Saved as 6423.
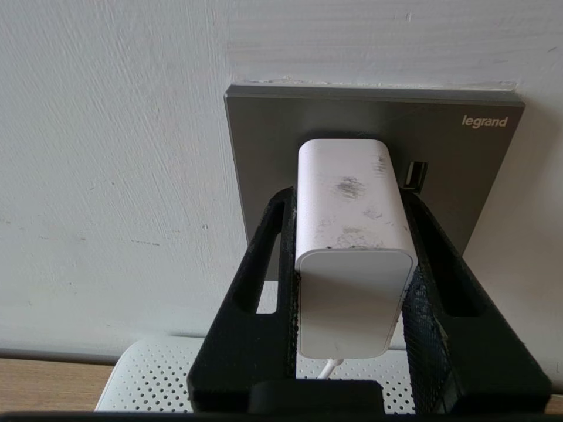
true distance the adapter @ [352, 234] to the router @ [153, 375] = 17cm.
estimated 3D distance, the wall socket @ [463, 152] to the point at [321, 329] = 7cm.
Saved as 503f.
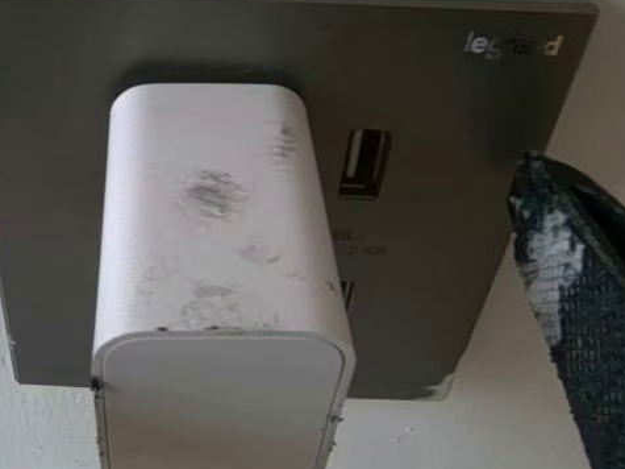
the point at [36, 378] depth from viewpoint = 16cm.
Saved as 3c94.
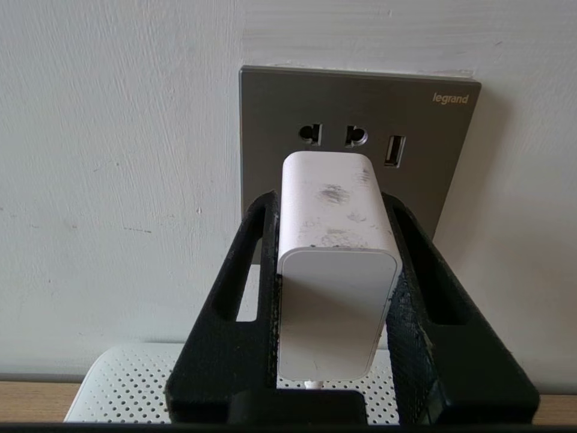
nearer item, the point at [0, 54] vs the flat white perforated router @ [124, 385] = The point at [0, 54].
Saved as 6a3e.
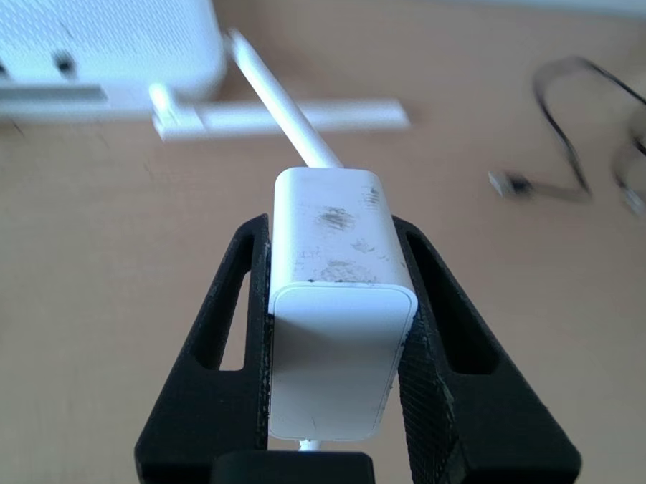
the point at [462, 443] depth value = 7cm.
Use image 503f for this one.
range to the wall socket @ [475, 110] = 12cm.
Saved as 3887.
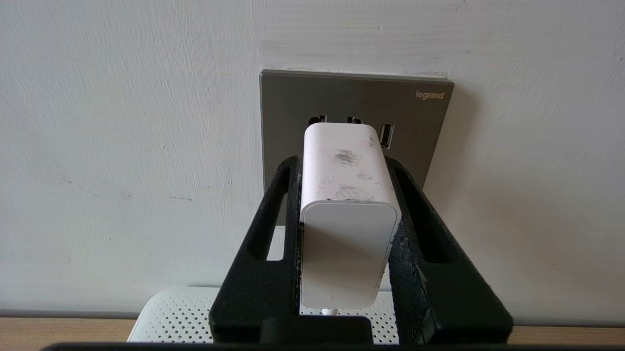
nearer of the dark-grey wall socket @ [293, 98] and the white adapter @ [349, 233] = The white adapter.
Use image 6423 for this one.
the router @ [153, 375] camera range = 21cm.
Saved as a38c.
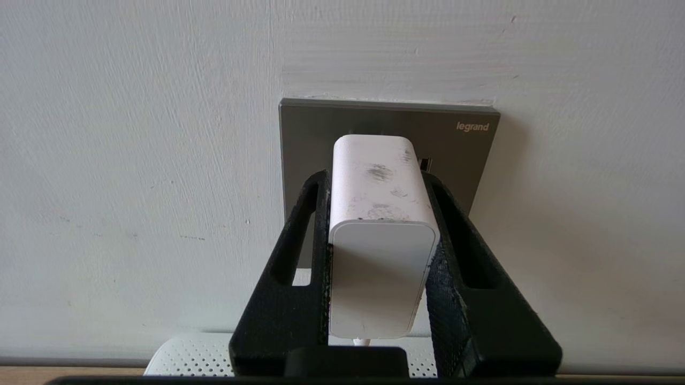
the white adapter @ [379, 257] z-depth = 10cm.
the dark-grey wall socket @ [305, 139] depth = 13cm.
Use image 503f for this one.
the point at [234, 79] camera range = 12cm.
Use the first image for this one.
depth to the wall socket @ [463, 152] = 11cm.
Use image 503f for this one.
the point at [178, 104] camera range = 11cm.
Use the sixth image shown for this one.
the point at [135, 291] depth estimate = 20cm.
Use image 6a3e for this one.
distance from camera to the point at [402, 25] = 43cm.
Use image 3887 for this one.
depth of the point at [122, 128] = 16cm.
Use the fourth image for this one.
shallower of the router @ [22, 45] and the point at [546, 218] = The router @ [22, 45].
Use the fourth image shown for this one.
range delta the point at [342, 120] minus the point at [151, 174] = 6cm.
